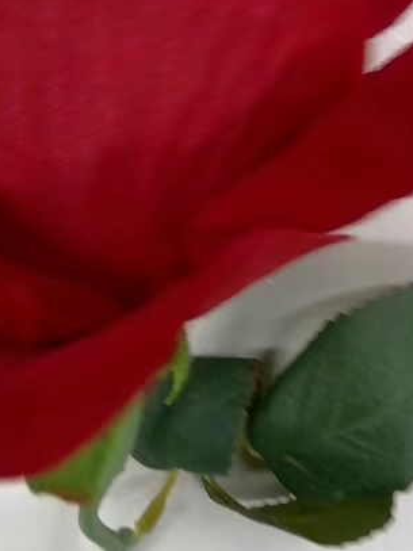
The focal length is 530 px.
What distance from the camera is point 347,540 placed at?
107mm

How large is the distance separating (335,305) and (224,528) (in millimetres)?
76

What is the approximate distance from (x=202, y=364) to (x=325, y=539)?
0.141 feet

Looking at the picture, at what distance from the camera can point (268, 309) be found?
0.117m

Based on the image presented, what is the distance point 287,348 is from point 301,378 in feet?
0.052

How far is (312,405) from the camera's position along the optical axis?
105 millimetres

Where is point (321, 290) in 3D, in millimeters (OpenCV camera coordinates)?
(25, 3, 115)

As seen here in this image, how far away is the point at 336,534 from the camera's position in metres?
0.108

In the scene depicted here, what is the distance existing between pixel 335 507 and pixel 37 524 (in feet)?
0.288

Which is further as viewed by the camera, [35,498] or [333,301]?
[35,498]

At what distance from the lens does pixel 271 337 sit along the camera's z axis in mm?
120

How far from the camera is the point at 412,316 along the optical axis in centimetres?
10.1

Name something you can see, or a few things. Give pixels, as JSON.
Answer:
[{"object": "deep-red fabric rose", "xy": [130, 131]}]

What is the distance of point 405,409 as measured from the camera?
0.338 ft

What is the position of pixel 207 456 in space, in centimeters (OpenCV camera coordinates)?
(0.0, 3.8, 11.2)

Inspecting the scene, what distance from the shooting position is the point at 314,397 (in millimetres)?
105
